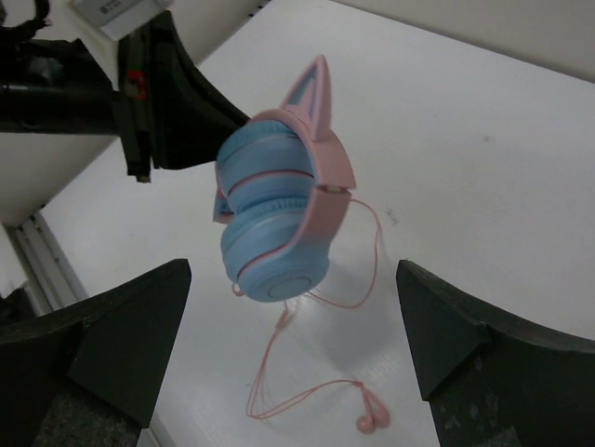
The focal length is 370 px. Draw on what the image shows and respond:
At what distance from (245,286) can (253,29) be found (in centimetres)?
69.1

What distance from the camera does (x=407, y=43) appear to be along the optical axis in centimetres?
61.3

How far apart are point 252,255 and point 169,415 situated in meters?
0.327

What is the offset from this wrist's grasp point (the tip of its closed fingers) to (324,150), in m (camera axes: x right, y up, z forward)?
(0.017, 0.061, 0.071)

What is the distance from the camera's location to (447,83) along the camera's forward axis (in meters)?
0.551

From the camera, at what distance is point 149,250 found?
57.3 centimetres

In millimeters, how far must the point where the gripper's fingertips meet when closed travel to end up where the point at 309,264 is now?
94

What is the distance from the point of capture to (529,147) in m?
0.464

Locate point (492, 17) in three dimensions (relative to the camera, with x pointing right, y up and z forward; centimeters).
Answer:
(26.6, 29.0, 51.5)

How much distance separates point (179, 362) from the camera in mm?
471

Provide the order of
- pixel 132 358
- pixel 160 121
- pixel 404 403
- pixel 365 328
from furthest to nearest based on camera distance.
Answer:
1. pixel 365 328
2. pixel 404 403
3. pixel 160 121
4. pixel 132 358

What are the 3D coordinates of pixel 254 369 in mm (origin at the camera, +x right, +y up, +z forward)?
(-62, -179, 439)

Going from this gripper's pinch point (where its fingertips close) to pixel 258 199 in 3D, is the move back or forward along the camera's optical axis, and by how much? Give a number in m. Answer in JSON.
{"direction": "forward", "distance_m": 0.096}

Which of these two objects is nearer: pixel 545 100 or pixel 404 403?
pixel 404 403

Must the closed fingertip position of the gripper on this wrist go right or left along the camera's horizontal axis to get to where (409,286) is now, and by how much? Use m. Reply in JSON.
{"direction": "right", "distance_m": 0.043}

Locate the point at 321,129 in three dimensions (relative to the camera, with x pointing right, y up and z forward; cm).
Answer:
(0.9, 5.5, 22.0)

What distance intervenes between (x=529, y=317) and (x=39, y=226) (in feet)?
2.718

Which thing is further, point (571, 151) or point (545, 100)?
point (545, 100)

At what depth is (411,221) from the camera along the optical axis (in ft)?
1.530

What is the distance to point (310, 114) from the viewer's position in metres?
0.224

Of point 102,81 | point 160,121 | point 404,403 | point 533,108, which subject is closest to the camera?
point 102,81

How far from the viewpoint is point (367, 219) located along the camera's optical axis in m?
0.486

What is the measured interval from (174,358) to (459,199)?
42.3 centimetres

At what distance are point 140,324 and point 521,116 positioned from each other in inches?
21.16

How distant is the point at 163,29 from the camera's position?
0.725ft

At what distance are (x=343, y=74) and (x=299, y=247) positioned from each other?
481mm

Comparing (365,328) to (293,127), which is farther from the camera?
(365,328)
